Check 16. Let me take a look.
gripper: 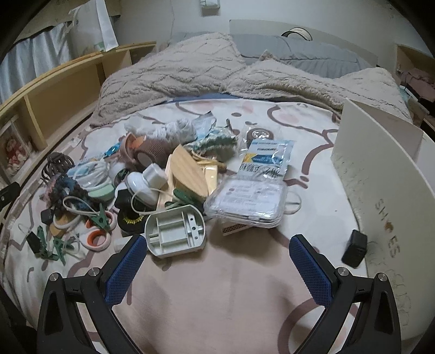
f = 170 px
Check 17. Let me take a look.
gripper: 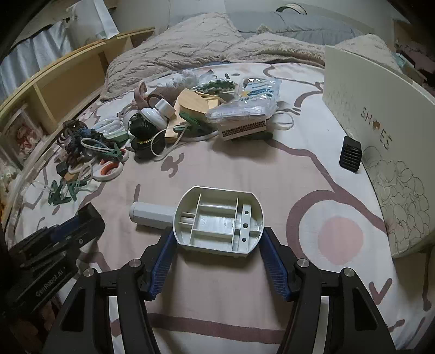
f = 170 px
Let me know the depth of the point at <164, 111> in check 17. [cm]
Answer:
20.4
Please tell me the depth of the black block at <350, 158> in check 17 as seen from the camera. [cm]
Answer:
13.6
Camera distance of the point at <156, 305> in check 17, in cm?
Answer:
9.7
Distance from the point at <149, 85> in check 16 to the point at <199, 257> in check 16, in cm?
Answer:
55.7
